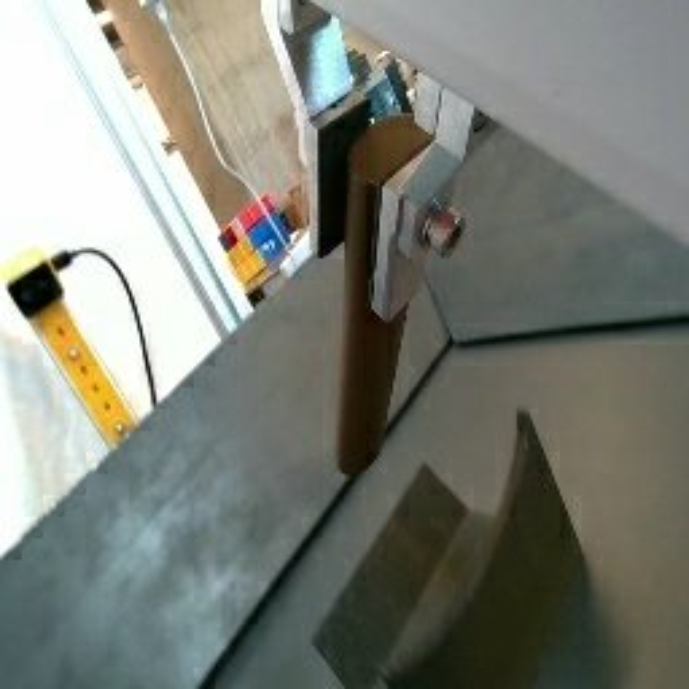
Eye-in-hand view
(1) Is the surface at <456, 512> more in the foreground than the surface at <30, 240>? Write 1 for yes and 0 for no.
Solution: 1
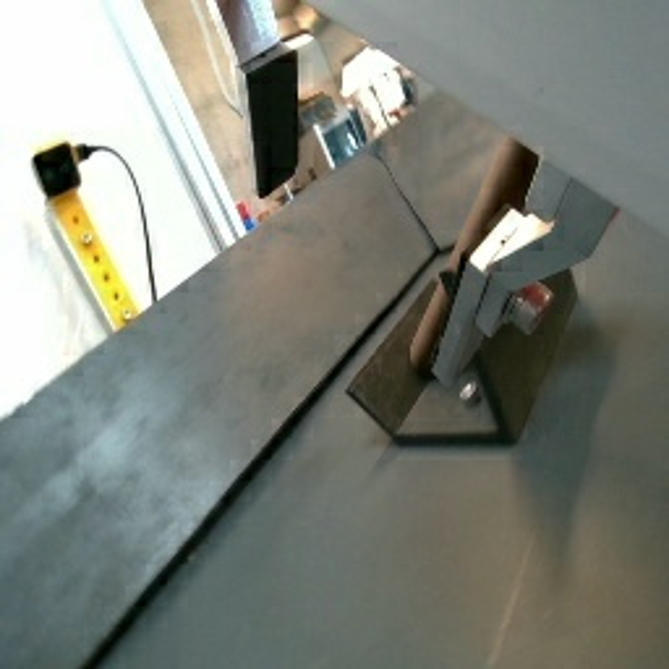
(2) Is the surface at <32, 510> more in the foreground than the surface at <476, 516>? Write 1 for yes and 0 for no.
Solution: 0
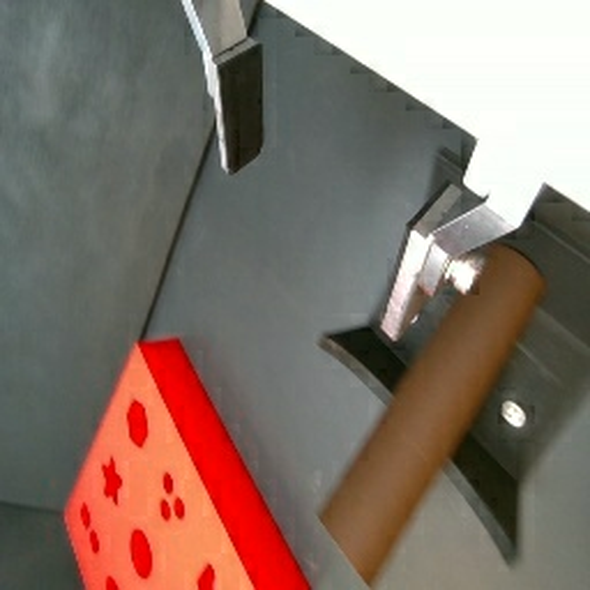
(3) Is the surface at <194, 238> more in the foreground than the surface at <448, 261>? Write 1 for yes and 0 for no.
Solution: 0
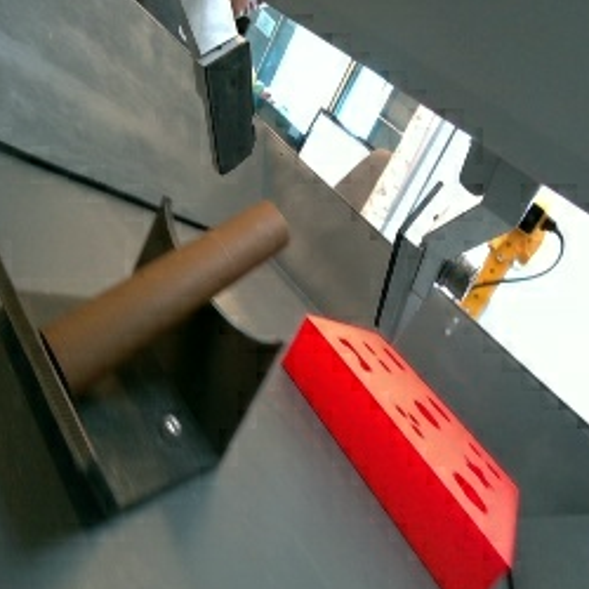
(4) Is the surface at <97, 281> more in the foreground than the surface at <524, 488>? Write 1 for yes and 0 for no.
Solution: 1
